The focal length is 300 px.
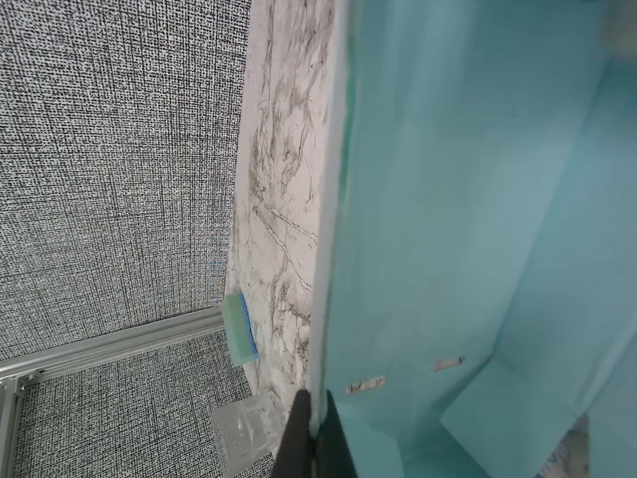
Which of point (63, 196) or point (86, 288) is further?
point (86, 288)

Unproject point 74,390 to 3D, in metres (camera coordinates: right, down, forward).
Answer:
(-0.468, 0.271, 0.565)

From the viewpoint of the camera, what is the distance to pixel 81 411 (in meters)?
0.544

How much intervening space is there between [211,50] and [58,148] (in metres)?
0.238

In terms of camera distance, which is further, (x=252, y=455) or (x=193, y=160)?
(x=193, y=160)

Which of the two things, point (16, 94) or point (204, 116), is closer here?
point (16, 94)

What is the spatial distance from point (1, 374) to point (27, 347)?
52 millimetres

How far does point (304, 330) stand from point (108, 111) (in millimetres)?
371

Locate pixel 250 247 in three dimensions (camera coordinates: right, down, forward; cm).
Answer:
(-10.7, 1.3, 47.0)

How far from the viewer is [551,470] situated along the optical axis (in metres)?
0.149

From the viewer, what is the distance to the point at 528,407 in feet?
0.493

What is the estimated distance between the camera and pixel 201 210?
549 millimetres

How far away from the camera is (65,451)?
1.644 feet

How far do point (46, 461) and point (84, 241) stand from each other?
345 mm

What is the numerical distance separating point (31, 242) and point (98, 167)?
0.153 m

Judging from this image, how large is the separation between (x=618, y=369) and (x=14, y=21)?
0.540 meters

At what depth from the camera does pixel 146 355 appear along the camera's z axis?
0.643 meters

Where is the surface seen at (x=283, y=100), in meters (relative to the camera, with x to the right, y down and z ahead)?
(-0.036, -0.135, 0.313)

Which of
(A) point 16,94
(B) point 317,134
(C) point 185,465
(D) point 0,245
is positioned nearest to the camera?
(B) point 317,134

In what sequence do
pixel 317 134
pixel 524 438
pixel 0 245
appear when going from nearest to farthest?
pixel 524 438 < pixel 317 134 < pixel 0 245

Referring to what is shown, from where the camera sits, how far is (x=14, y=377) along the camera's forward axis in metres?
0.528

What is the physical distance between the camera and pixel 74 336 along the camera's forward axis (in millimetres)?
580

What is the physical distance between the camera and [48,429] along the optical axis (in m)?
0.515
